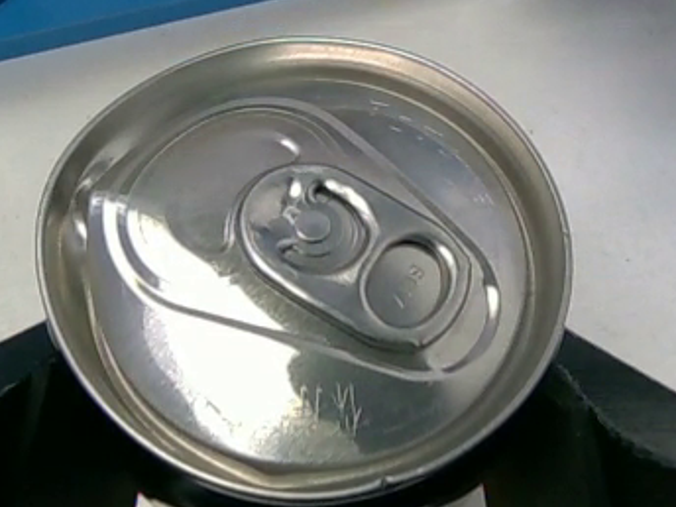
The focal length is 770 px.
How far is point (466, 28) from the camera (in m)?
0.366
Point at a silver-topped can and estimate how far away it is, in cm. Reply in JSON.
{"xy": [307, 252], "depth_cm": 8.7}
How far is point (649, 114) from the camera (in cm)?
35.4
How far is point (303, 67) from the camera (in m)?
0.105
